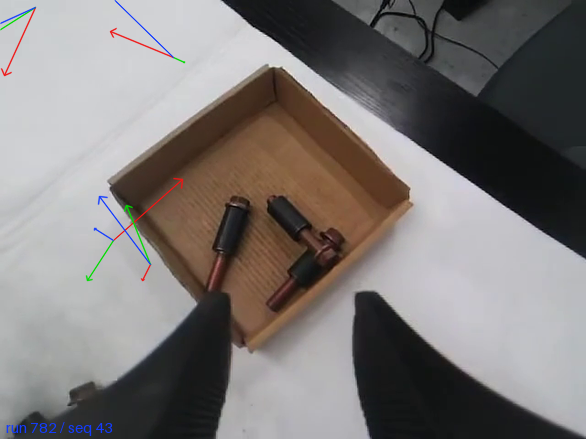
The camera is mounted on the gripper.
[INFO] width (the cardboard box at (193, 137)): 16 centimetres.
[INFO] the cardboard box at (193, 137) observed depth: 34 centimetres.
